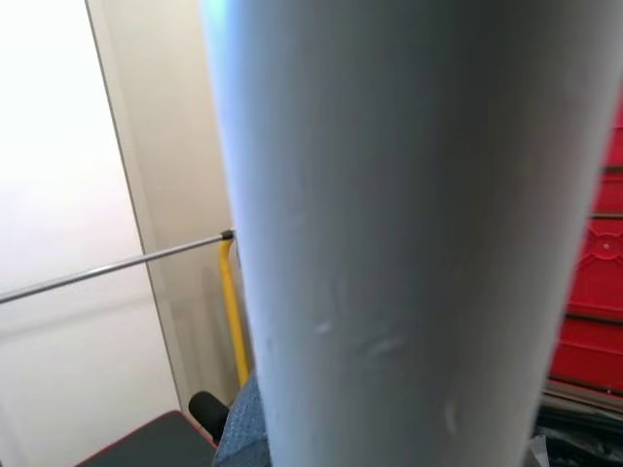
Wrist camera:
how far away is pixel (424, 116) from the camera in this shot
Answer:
about 38 millimetres
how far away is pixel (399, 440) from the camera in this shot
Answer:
about 52 millimetres
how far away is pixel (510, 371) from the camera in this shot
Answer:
about 53 millimetres
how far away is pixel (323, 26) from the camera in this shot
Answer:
about 38 millimetres
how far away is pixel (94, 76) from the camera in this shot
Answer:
about 926 millimetres
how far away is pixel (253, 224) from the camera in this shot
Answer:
about 53 millimetres
